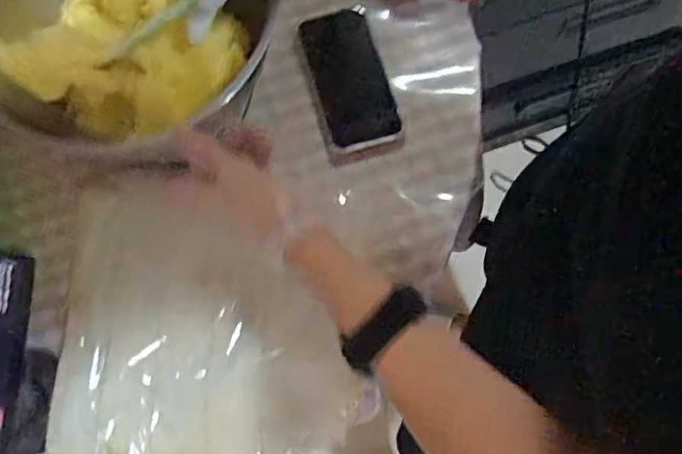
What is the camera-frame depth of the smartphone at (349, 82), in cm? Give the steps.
Edge pixels: (329, 13), (369, 150)
True span across the line of sight ≈ 14.6 cm
Apparent span = √((369 − 329)² + (150 − 13)²) = 143 px
Focal length ≈ 580 px
Distance = focal length × true span / apparent span = 580 × 14.6 / 143 = 59.2 cm
